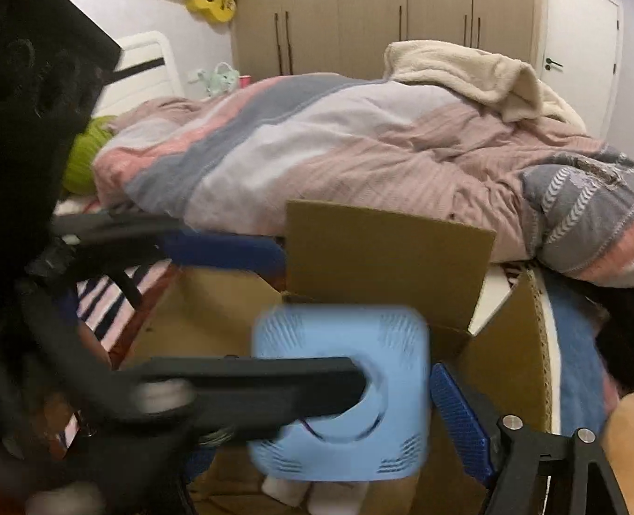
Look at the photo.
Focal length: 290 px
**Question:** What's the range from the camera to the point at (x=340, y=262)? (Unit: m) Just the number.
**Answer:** 0.183

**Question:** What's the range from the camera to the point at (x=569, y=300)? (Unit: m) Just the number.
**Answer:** 0.291

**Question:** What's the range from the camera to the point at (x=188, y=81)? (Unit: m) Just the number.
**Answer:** 1.492

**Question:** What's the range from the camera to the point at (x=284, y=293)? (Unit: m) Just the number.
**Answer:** 0.208

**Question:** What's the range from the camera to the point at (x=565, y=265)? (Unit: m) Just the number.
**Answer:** 0.282

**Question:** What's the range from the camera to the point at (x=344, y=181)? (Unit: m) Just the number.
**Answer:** 0.362

